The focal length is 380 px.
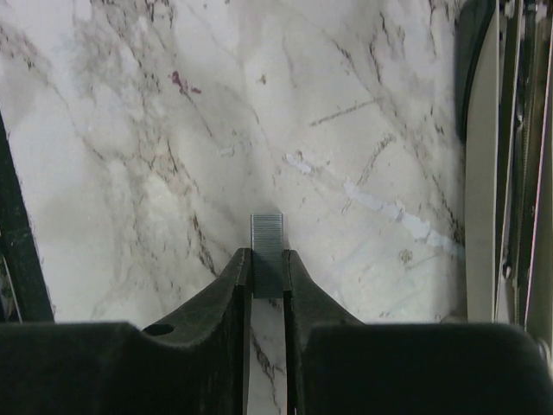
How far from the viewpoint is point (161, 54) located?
15.6 cm

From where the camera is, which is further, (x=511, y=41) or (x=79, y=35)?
(x=79, y=35)

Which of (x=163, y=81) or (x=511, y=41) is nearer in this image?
(x=511, y=41)

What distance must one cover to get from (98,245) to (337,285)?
10.0 cm

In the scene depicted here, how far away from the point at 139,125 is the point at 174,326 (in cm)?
10.5

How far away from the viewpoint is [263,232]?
15.2 centimetres

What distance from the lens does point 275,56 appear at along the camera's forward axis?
15.6 cm

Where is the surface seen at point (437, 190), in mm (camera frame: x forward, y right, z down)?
(155, 67, -7)

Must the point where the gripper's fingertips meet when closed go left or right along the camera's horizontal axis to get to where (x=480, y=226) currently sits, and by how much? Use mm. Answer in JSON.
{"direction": "right", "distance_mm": 79}

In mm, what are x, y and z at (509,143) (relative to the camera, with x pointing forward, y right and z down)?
(132, 83, -23)

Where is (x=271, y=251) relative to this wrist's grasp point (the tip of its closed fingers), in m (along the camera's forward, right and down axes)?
(0.002, 0.000, -0.002)

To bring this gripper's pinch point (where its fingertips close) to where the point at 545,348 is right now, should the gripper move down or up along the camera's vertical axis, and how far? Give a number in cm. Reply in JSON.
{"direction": "down", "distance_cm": 3.0}

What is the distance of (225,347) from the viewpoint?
71 mm

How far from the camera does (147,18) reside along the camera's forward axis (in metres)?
0.16

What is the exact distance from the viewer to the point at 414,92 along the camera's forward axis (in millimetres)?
155

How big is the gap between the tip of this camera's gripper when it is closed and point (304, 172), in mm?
37

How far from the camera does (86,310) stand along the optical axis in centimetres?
15.4

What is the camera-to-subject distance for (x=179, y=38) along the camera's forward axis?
6.14 inches

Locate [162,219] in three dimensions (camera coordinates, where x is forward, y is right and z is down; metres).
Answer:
(0.154, -0.047, 0.005)

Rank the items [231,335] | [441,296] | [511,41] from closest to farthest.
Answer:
[231,335], [511,41], [441,296]

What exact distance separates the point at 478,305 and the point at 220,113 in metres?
0.12

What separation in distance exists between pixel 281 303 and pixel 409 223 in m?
0.06

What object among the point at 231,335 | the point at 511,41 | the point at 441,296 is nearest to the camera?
the point at 231,335

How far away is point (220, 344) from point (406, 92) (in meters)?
0.13

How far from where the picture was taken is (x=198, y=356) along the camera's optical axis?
0.162ft

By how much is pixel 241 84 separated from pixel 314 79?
0.100 feet

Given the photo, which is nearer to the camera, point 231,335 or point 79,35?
point 231,335
